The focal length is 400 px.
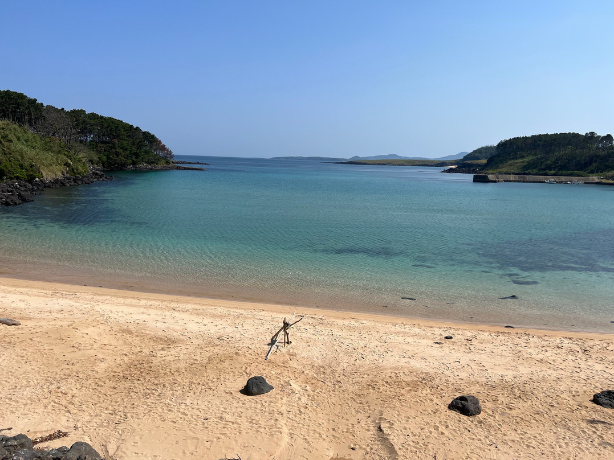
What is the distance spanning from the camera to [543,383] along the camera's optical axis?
28.8ft

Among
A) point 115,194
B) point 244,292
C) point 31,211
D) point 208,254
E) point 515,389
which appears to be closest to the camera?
point 515,389

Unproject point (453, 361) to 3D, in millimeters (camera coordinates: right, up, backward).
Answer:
(3563, -3211, -9761)

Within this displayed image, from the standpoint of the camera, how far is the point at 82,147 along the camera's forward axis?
71165 mm

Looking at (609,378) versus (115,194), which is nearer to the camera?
(609,378)

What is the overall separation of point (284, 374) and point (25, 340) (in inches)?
246

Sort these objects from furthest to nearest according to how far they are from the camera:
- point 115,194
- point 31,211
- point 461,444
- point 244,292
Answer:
point 115,194
point 31,211
point 244,292
point 461,444

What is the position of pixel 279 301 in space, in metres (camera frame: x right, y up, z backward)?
(-1.02, -2.61, -14.66)

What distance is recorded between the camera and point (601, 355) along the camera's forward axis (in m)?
10.4

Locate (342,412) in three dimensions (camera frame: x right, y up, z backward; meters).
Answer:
(0.67, -3.45, -7.58)

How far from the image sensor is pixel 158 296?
1454 cm

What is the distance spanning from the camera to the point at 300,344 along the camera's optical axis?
10429 millimetres

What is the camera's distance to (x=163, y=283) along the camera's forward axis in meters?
16.2

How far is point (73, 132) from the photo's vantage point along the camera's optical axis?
7605cm

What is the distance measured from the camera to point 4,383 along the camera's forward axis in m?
7.68

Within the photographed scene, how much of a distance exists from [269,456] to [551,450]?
4.59 meters

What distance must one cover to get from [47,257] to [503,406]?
19950mm

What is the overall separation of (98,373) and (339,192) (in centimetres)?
5782

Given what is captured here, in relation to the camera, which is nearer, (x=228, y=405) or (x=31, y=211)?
(x=228, y=405)

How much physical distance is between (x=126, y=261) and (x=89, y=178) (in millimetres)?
47972

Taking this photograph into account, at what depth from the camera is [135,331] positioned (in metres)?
10.7

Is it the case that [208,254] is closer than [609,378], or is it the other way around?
[609,378]

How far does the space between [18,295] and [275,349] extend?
9265mm
